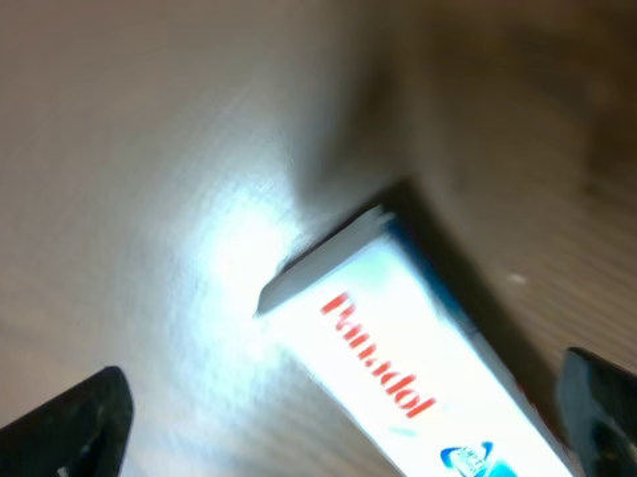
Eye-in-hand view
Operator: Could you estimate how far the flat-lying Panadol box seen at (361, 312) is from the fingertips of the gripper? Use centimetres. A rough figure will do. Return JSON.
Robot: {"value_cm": 4}
